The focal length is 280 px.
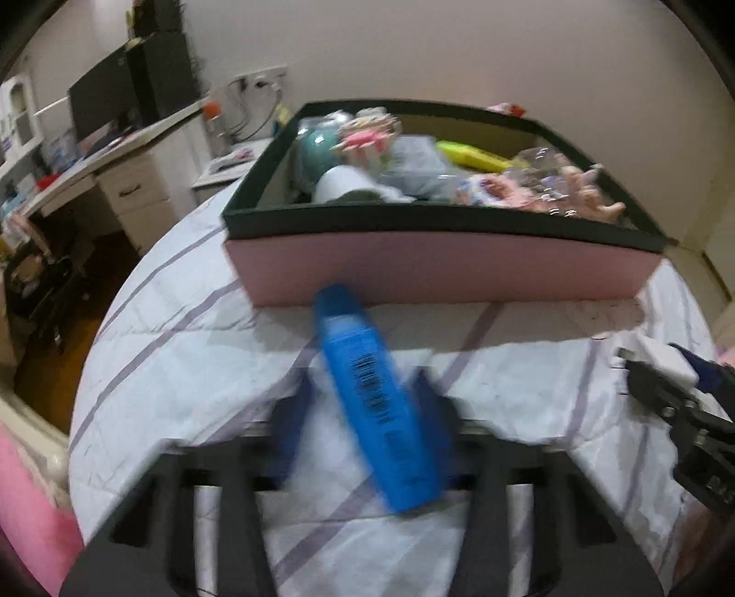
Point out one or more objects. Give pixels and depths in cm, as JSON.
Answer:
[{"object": "blue bottle", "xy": [372, 391], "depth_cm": 10.2}]

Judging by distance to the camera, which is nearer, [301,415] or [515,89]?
[301,415]

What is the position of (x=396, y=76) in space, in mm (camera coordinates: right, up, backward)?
(145, 931, -883)

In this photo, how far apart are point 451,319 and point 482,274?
28 mm

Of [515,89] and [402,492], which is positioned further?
[515,89]

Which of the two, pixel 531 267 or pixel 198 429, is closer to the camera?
pixel 198 429

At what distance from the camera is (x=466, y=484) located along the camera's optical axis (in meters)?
0.06

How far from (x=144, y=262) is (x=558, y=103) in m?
1.63

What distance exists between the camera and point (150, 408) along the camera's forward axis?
0.10 metres

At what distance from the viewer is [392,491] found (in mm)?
81

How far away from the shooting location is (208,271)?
0.16m

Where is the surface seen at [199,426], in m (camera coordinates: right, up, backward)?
(-0.071, -0.055, -0.101)

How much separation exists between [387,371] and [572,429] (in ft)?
0.31

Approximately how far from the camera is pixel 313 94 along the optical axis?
0.94 metres

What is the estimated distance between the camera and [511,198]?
6.34 inches

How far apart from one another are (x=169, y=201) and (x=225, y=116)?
0.53 metres

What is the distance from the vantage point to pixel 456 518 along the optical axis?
0.08m

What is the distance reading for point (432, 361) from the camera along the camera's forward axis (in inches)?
4.83
